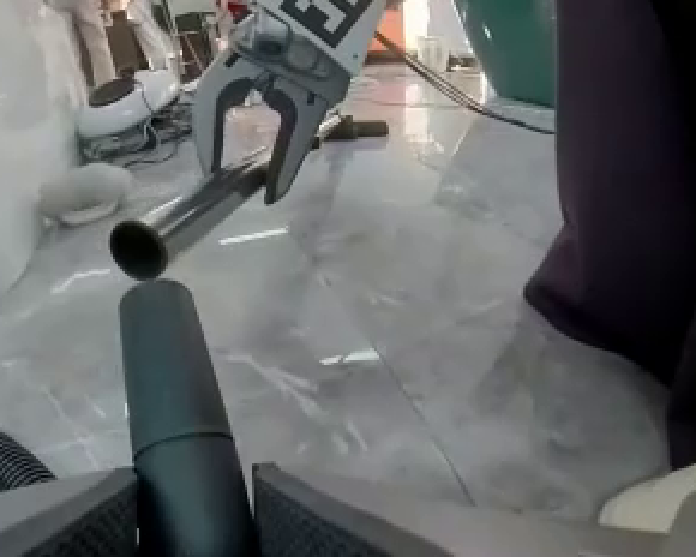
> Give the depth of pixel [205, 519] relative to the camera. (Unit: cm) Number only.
8.9
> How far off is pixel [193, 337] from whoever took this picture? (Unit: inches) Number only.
4.8
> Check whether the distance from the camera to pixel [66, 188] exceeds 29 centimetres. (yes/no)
yes
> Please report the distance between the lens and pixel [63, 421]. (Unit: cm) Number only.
21.8
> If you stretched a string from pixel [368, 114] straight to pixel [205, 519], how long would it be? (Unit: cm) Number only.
130.8
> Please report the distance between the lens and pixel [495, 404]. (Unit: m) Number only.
0.293
